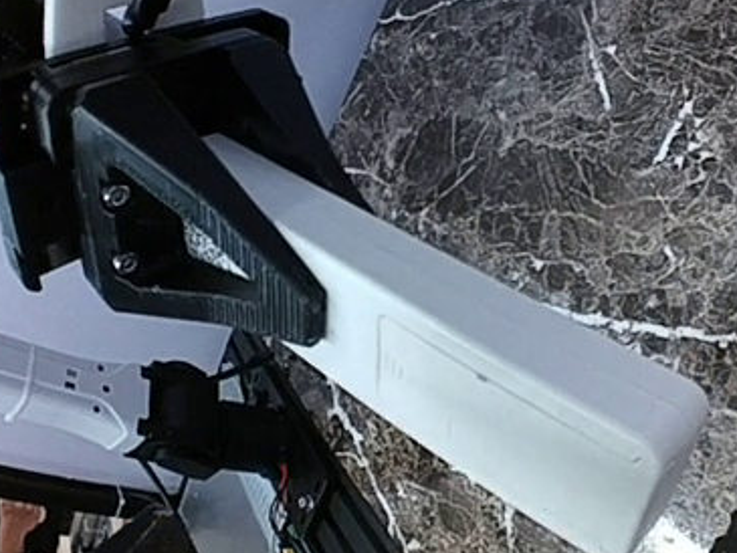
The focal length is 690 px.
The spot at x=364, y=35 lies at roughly 727 mm from the camera.
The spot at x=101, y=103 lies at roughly 154 mm from the camera.
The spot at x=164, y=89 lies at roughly 172 mm from the camera.
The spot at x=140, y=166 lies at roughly 153 mm from the camera.
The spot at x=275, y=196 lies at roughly 157 mm from the camera.
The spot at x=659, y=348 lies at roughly 318 mm from the camera.
